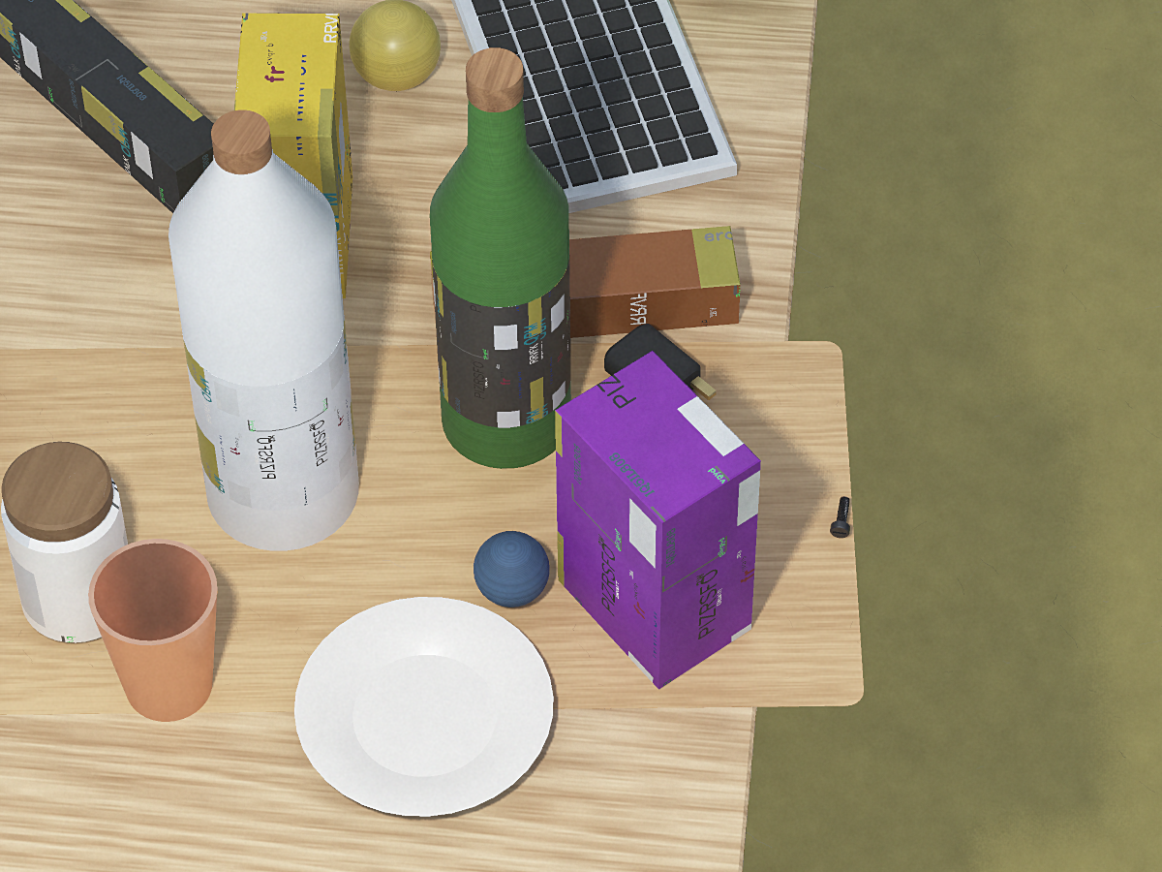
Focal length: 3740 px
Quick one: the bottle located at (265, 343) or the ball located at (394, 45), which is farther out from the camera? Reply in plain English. The ball is deeper.
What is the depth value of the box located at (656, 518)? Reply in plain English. Approximately 1.94m.
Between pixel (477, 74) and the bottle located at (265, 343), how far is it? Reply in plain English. I'd say 0.18m.
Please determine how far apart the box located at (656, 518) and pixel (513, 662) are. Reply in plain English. approx 0.17m
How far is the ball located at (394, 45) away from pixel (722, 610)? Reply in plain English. 0.45m or so.
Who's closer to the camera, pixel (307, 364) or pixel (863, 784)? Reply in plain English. Pixel (307, 364) is closer to the camera.
